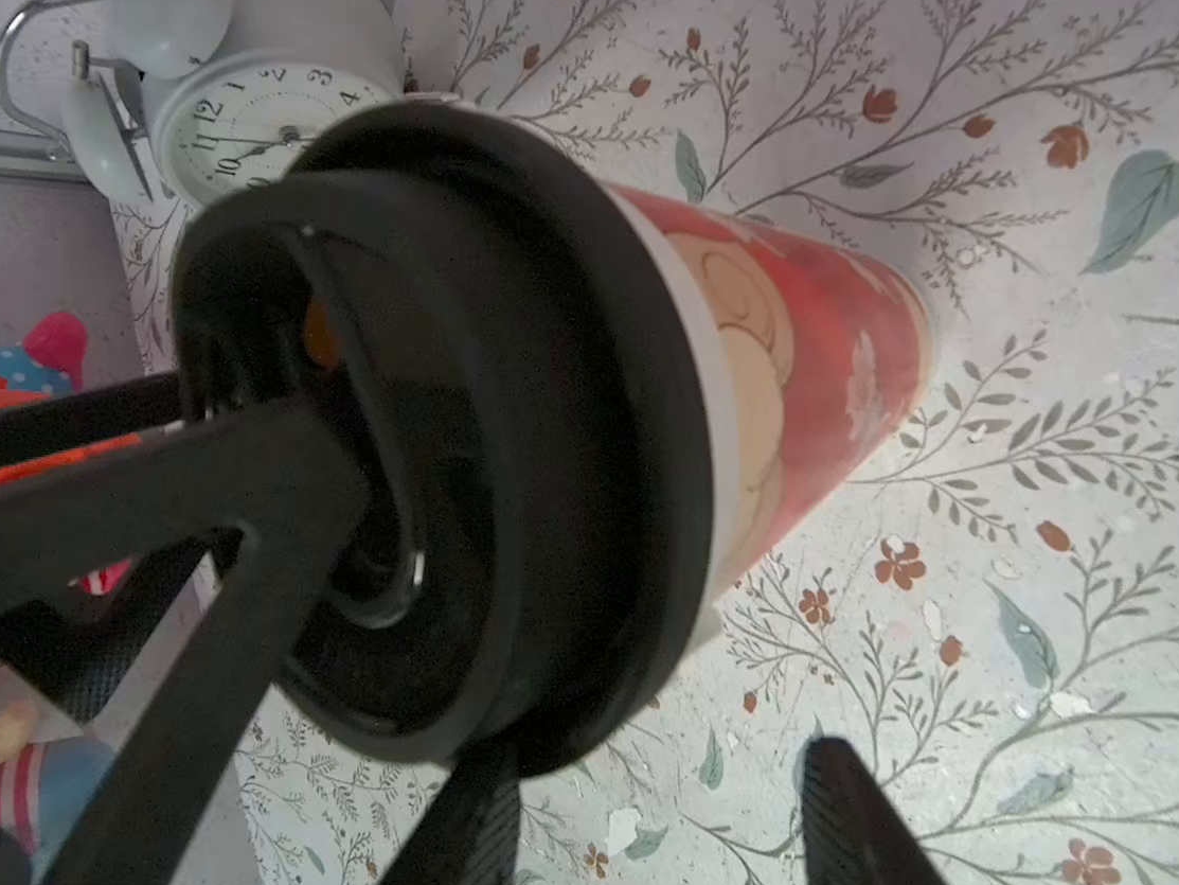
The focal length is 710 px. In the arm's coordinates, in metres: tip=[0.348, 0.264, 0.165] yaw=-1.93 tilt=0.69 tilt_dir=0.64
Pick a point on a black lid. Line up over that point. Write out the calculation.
Black lid: at (587, 326)
Where the gripper would land: (954, 496)
Offset right in the image ≈ -0.004 m
Offset up in the image ≈ 0.056 m
Image right, in the arm's axes = (cos(yaw), sin(yaw)) = (cos(-1.93), sin(-1.93)) = (-0.352, -0.936)
Image up, in the arm's axes = (-sin(yaw), cos(yaw)) = (0.936, -0.352)
Move = offset right · image right + offset up · image up = -0.004 · (-0.352, -0.936) + 0.056 · (0.936, -0.352) = (0.054, -0.016) m
Goal = tip + move = (0.348, 0.264) + (0.054, -0.016) = (0.402, 0.248) m
Length of the move = √(0.054² + (-0.016)²) = 0.056 m
Lined up before moving (within 0.02 m)? 0.056 ≥ 0.02, so no
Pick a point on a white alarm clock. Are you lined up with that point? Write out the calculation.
White alarm clock: at (267, 106)
Where the gripper would land: (954, 496)
Offset right in the image ≈ -0.257 m
Offset up in the image ≈ 0.129 m
Image right, in the arm's axes = (cos(yaw), sin(yaw)) = (cos(-1.93), sin(-1.93)) = (-0.352, -0.936)
Image up, in the arm's axes = (-sin(yaw), cos(yaw)) = (0.936, -0.352)
Move = offset right · image right + offset up · image up = -0.257 · (-0.352, -0.936) + 0.129 · (0.936, -0.352) = (0.211, 0.195) m
Goal = tip + move = (0.348, 0.264) + (0.211, 0.195) = (0.559, 0.459) m
Length of the move = √(0.211² + 0.195²) = 0.287 m
Lined up (within 0.02 m)? 0.287 ≥ 0.02, so no
